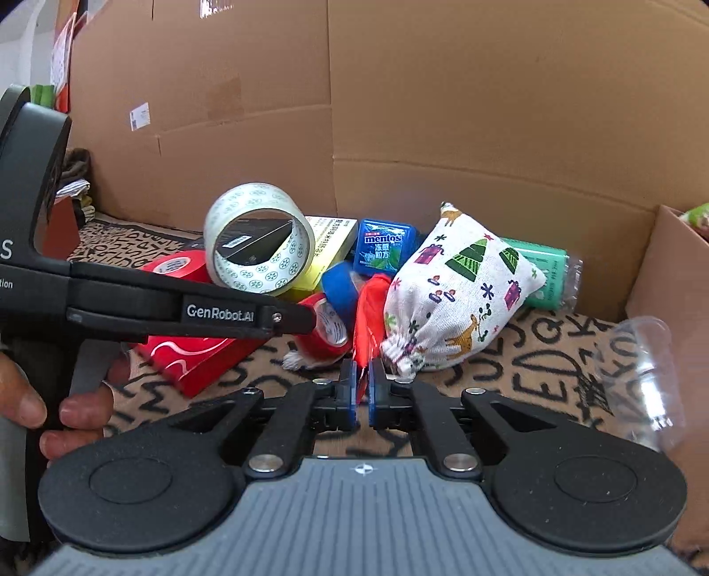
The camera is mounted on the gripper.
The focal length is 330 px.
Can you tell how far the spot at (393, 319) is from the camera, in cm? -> 22.2 centimeters
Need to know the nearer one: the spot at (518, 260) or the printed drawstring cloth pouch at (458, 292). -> the printed drawstring cloth pouch at (458, 292)
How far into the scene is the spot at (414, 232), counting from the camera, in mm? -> 309 millimeters
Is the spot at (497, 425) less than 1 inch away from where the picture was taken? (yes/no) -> no
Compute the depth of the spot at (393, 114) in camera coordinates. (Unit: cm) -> 29.7 centimeters
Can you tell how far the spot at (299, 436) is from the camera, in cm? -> 6.6 centimeters
